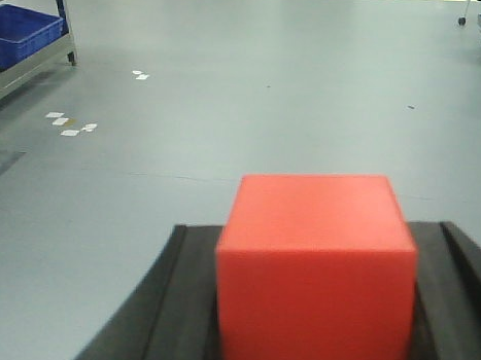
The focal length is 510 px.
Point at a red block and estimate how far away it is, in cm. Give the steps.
Position in the image: (317, 252)
Edge pixels: (217, 279), (414, 279)
Apparent size = 414 - 217 = 197 px
Actual size ≈ 3.3 cm
Distance = focal length · actual size / apparent size = 510 · 3.3 / 197 = 8.5 cm
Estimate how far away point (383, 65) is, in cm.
284.3
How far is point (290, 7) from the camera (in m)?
3.873
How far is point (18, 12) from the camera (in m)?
2.550
